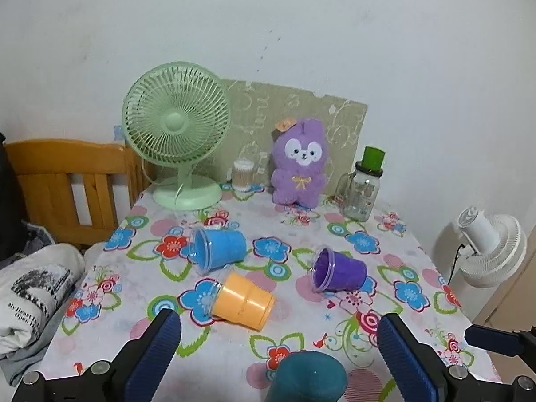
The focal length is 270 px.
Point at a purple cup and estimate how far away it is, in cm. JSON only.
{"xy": [338, 270], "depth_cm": 41.5}
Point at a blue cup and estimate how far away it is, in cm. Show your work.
Position in the image: (218, 248)
Opposite edges: (217, 230), (217, 268)
Apparent span = 268 - 230 = 38 px
Real span: about 6.2 cm
Depth = focal length * real span / apparent span = 270 * 6.2 / 38 = 44.1 cm
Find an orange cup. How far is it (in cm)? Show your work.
Position in the image: (242, 301)
Opposite edges: (218, 292), (269, 314)
Apparent span = sqrt((269 - 218)^2 + (314 - 292)^2) = 56 px
Real span: about 7.1 cm
Depth = focal length * real span / apparent span = 270 * 7.1 / 56 = 34.2 cm
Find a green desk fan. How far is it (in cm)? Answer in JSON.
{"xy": [179, 136], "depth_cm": 46.2}
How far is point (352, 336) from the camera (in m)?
0.379
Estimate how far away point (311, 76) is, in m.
0.603
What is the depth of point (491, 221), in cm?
75.3
